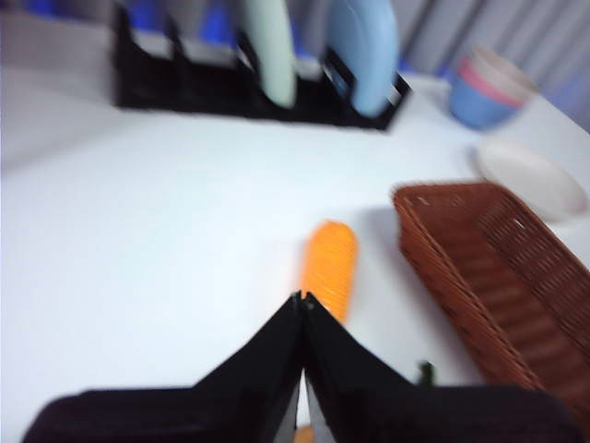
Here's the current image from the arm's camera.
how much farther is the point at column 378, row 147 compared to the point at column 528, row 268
about 6.6 inches

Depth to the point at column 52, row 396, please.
about 10.6 inches

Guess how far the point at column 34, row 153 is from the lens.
about 16.0 inches

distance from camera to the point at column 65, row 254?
about 13.5 inches

